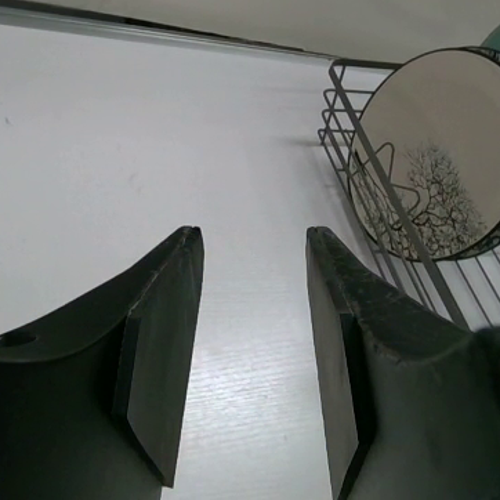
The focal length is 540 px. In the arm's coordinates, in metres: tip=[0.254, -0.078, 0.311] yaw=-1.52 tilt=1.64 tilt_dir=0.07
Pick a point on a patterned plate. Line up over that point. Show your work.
Patterned plate: pixel (457, 120)
Spot straight below the gripper: (123, 490)
Offset right in the picture ≈ 0.239 m
Offset up in the picture ≈ 0.294 m
Picture right, in the arm's axes = (cos(yaw), sin(yaw)) = (cos(-1.52), sin(-1.52)) = (0.051, -0.999)
Picture up, in the arm's axes = (-sin(yaw), cos(yaw)) = (0.999, 0.051)
Move = offset right × picture right + offset up × picture up = 0.239 × (0.051, -0.999) + 0.294 × (0.999, 0.051) = (0.306, -0.224) m
Target = tip + move = (0.254, -0.078) + (0.306, -0.224) = (0.560, -0.302) m
Distance to move = √(0.306² + (-0.224)²) = 0.379 m
Lined up before moving (within 0.02 m)? 0.379 ≥ 0.02, so no
